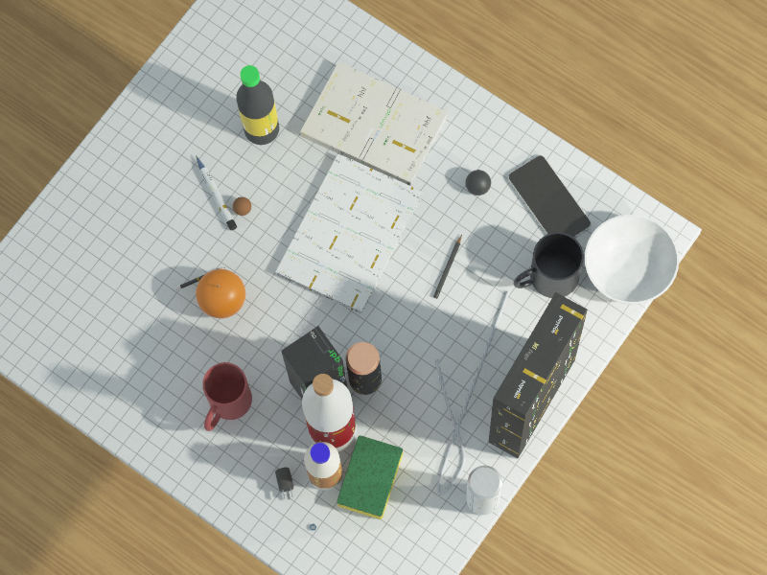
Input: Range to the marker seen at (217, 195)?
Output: 3.37 metres
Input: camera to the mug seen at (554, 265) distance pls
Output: 3.33 metres
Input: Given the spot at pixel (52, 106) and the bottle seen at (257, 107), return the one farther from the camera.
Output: the spot at pixel (52, 106)
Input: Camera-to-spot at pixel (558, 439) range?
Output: 4.14 metres
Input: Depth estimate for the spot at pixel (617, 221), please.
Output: 3.31 metres
